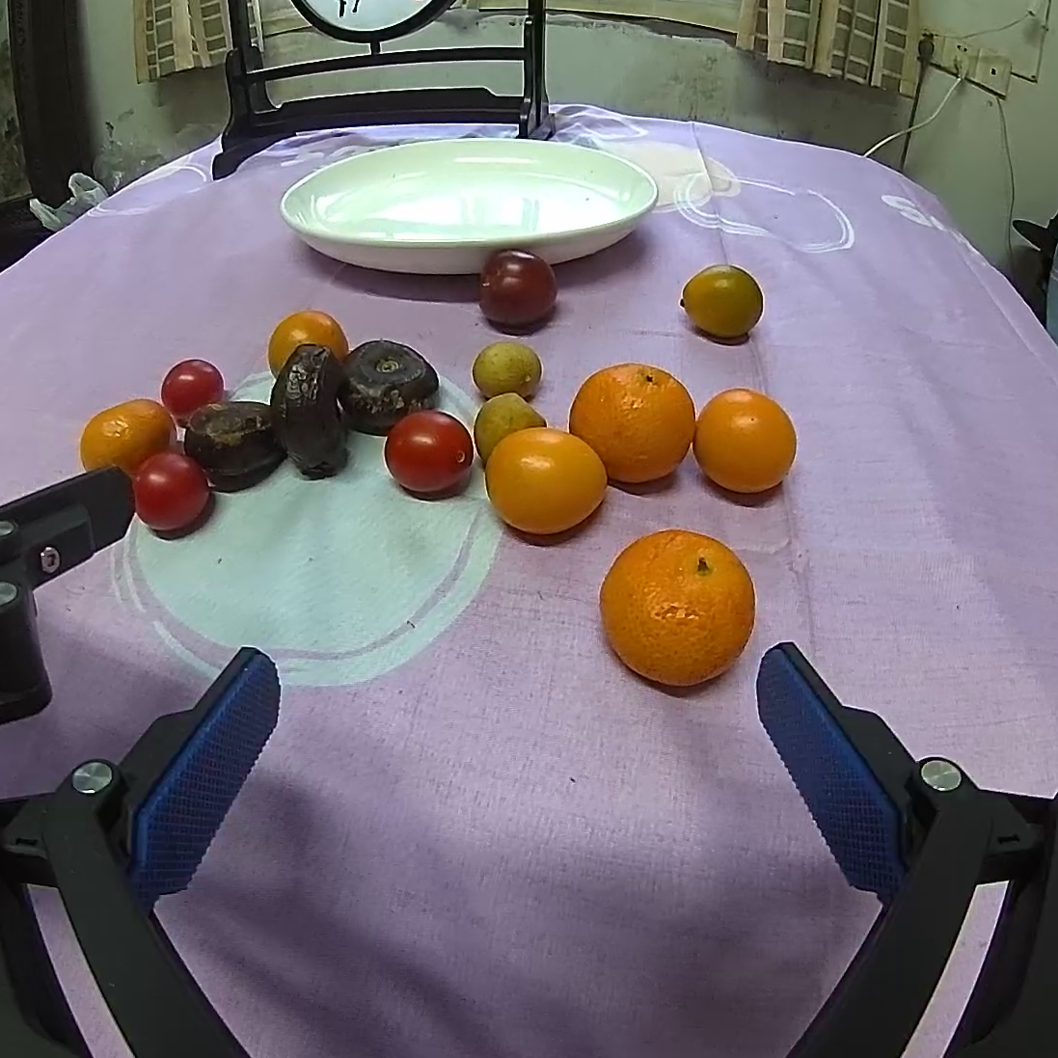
Facing the camera, which way do I nudge the yellow-green fruit at column 504, row 416 so it gets nearer the small orange fruit at column 675, row 599, my left or right? Answer: left
Would shifting the small orange fruit at column 675, row 599 to the left, in the camera's view, reduce its clearance from the dark red fruit at column 515, row 281? Answer: yes
